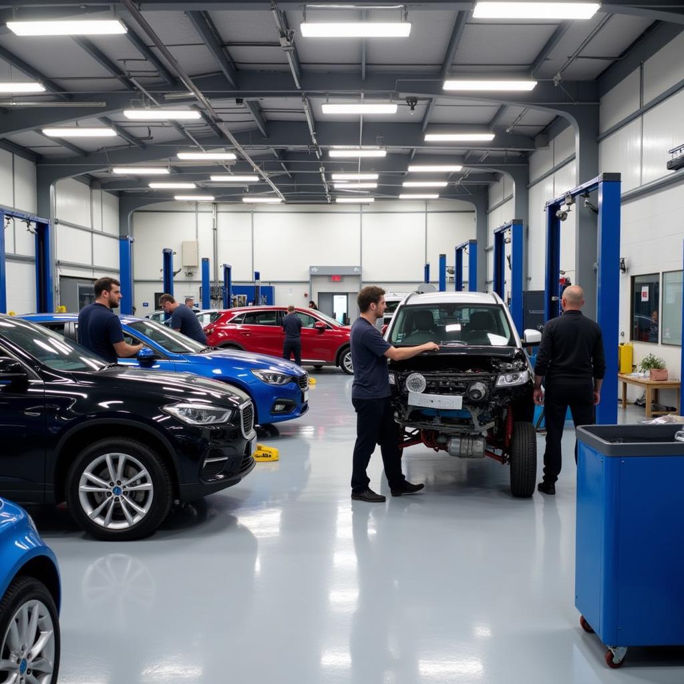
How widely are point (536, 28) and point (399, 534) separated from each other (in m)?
9.75

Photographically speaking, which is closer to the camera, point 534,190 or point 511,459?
point 511,459

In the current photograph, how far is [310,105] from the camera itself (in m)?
16.2

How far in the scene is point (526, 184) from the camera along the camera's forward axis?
20500 mm

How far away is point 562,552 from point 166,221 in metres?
26.9

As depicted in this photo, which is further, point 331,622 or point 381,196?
point 381,196

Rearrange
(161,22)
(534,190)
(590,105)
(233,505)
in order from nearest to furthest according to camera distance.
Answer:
(233,505) → (161,22) → (590,105) → (534,190)

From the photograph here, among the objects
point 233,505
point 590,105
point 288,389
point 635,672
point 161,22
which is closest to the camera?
point 635,672

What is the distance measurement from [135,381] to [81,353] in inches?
28.1

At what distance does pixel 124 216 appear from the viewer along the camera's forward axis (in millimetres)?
27734

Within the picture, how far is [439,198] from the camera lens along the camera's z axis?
2636 cm

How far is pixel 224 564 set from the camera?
4.17 meters

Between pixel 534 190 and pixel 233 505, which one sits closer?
pixel 233 505

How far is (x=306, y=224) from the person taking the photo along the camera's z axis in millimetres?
28688

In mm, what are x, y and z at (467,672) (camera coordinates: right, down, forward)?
(540, 1417, 2930)

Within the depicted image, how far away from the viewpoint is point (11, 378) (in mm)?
4191

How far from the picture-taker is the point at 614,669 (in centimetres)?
294

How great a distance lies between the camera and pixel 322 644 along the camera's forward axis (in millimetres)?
3150

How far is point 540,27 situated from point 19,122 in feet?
36.4

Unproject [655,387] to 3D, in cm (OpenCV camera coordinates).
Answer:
(466, 67, 1014)

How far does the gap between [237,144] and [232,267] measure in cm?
1135

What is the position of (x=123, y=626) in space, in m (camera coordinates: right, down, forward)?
(-1.06, 1.38, 3.32)

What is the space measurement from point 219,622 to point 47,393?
1.99 metres
